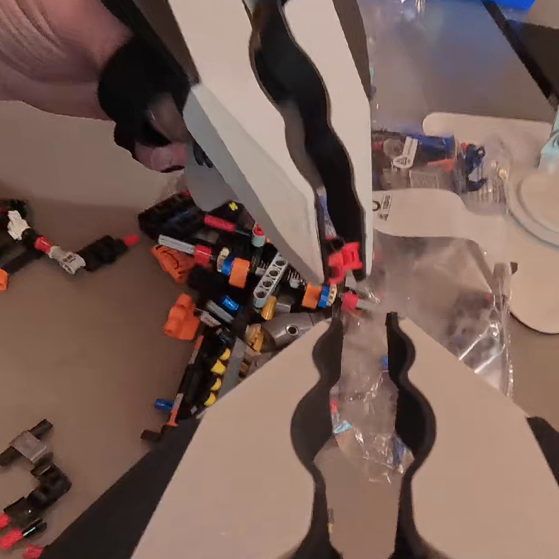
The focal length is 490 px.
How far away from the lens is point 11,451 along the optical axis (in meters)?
0.218

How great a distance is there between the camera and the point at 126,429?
23.6 centimetres

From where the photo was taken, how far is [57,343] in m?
0.260

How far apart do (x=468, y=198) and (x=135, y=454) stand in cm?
27.0

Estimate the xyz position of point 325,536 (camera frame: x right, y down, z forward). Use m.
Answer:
(0.008, 0.044, 0.077)

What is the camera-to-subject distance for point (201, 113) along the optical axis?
159 millimetres

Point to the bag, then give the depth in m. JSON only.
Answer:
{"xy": [445, 310], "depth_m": 0.287}

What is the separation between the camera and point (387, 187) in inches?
13.58

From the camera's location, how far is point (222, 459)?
0.271ft

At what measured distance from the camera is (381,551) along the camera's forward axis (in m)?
0.210

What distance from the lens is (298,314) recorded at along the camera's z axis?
0.272m

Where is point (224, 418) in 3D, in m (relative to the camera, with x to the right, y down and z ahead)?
(-0.010, 0.027, 0.093)
